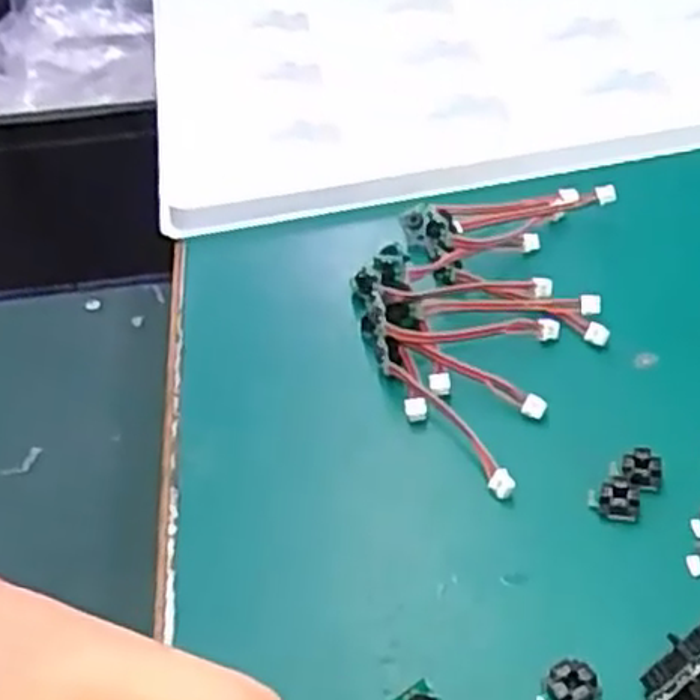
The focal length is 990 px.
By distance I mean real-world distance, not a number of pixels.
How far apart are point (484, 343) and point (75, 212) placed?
82.4cm

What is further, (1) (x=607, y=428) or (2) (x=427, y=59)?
(2) (x=427, y=59)

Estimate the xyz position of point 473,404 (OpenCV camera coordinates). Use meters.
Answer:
(0.050, 0.022, 0.384)

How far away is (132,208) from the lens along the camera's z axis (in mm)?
1095

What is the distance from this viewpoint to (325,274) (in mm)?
485

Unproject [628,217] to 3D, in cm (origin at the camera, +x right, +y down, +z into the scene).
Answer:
(12.8, -6.0, 44.1)

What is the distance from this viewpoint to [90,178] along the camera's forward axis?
1098 millimetres

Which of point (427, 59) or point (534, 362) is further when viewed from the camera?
point (427, 59)

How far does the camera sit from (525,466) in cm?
35.9

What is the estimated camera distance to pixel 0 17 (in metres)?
1.261

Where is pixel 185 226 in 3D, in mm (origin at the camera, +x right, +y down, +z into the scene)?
(-77, -59, 489)

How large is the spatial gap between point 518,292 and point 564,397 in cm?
5.7

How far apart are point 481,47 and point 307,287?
210 millimetres

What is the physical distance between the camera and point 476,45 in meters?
0.594

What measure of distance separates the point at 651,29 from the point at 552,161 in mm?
162

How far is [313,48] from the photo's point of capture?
2.057ft

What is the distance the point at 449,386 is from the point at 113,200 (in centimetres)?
78.9

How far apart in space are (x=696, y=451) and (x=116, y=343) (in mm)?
630

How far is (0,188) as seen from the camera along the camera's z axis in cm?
114.1

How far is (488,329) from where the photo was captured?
40.1cm
